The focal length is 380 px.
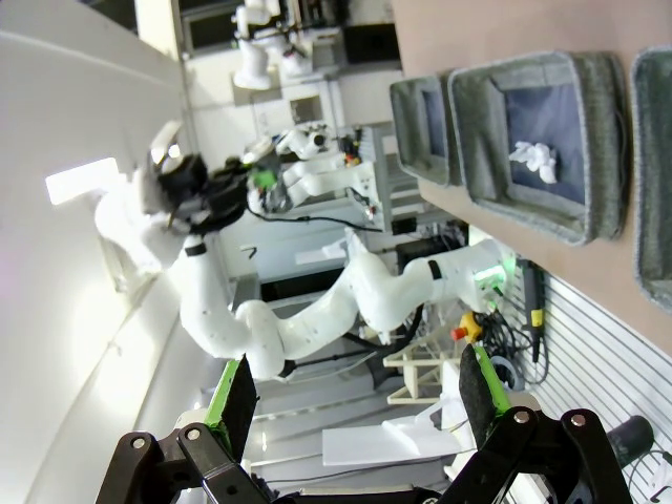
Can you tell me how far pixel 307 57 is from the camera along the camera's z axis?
2.349 m

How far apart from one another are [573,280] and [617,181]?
0.648 feet

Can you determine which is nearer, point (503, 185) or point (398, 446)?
point (503, 185)

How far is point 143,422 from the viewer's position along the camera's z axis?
2456mm

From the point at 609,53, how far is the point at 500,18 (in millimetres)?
236

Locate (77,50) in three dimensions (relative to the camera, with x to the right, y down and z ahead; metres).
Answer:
(-2.151, -1.755, 2.329)

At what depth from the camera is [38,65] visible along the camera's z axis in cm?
179.7

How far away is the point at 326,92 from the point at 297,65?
12.303 ft

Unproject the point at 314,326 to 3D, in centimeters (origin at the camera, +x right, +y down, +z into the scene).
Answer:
(-5.1, 15.4, 91.8)

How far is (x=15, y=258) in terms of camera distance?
152.9 centimetres

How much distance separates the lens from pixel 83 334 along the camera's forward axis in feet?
6.718

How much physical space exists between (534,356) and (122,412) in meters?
2.532

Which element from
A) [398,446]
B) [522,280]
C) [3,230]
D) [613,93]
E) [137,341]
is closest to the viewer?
[613,93]

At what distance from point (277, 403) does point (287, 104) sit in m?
4.631

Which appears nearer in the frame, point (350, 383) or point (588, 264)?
point (588, 264)

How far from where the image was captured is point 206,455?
96 millimetres

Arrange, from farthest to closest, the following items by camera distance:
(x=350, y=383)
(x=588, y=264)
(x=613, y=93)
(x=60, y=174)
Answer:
(x=350, y=383) → (x=60, y=174) → (x=588, y=264) → (x=613, y=93)

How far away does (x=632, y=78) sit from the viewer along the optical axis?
219mm

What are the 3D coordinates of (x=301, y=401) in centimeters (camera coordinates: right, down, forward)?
(-36.5, 151.4, 398.3)

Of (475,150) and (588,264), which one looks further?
(475,150)

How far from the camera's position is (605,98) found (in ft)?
0.982

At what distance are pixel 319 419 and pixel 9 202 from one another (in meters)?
3.407

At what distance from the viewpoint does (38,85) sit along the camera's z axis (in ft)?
5.964
